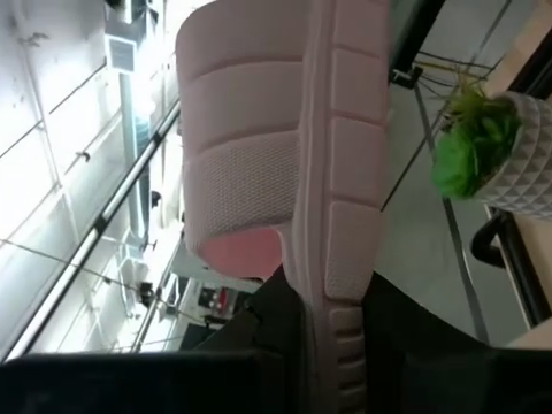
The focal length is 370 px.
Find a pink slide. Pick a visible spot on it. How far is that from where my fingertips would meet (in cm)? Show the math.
Where the fingertips would meet: at (319, 275), depth ≈ 11.0 cm
Pink slide: at (283, 59), depth ≈ 9.2 cm
Forward = object depth - fingertip depth = 9.2 - 11.0 = -1.8 cm
Right of the fingertips ≈ -1.1 cm
Down from the fingertips ≈ -5.6 cm
Total distance = √(forward² + right² + down²) = √((-1.8)² + (-1.1)² + (-5.6)²) = 6.0 cm
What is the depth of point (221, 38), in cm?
9.6
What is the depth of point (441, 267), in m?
2.330
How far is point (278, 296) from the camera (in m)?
0.079
